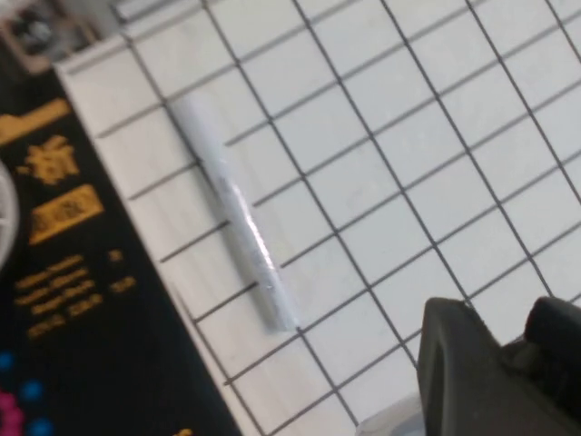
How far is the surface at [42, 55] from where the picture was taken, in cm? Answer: Maybe 30.2 centimetres.
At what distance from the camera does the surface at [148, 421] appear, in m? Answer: Depth: 0.267 metres.
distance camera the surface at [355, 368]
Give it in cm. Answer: That's 32.1 centimetres.
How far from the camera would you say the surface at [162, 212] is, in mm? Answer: I'd say 305 millimetres.
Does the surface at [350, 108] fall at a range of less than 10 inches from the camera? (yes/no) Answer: No.
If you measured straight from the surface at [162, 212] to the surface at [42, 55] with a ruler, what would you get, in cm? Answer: roughly 10.6 centimetres
